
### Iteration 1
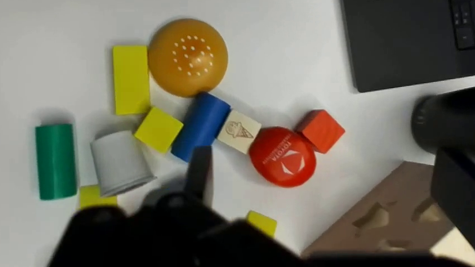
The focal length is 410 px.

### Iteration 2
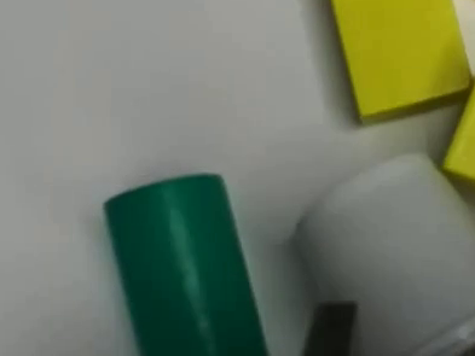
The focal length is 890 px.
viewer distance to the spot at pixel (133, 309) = 21.1 centimeters
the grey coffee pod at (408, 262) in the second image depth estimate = 18.0 centimeters
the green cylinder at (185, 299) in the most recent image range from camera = 20.4 centimeters
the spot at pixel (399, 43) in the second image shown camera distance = 22.1 centimeters
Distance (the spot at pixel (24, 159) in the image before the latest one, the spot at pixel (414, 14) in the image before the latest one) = 39.5 centimeters
